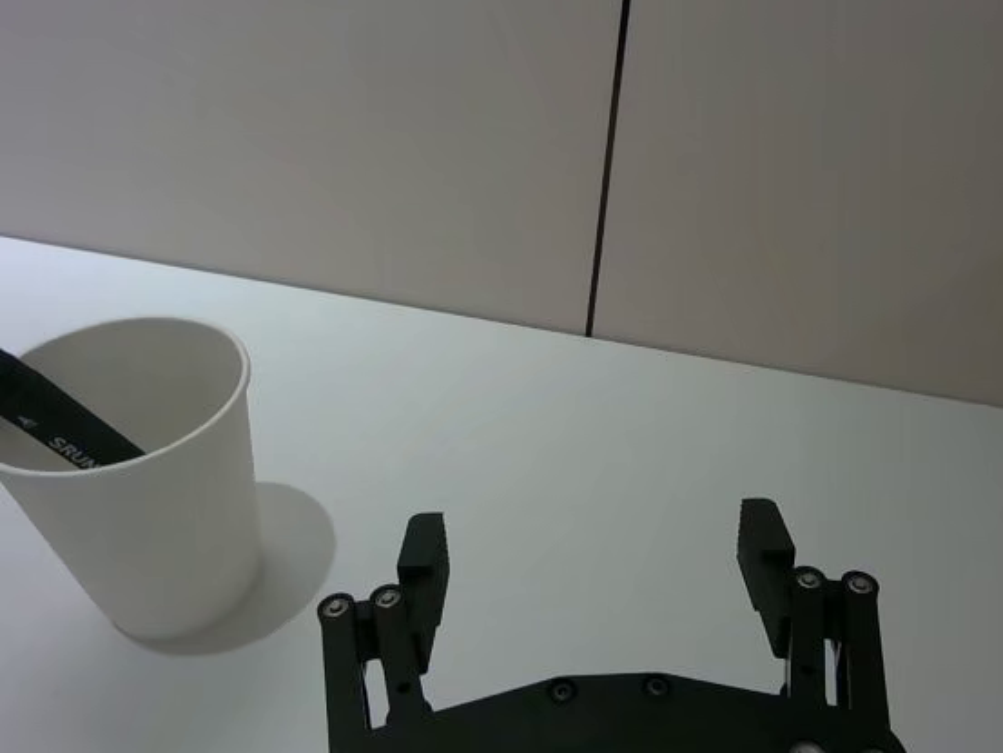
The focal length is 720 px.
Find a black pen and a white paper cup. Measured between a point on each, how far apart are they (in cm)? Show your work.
Black pen: at (33, 403), depth ≈ 24.9 cm
White paper cup: at (155, 530), depth ≈ 25.1 cm
Difference in the image plane ≈ 6.2 cm
Depth difference = 25.1 - 24.9 = 0.2 cm
Straight-line distance = √(difference in the image plane² + depth difference²) = √(6.2² + 0.2²) = 6.2 cm
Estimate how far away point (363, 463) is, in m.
0.389
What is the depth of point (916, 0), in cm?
34.3
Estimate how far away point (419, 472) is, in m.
0.387
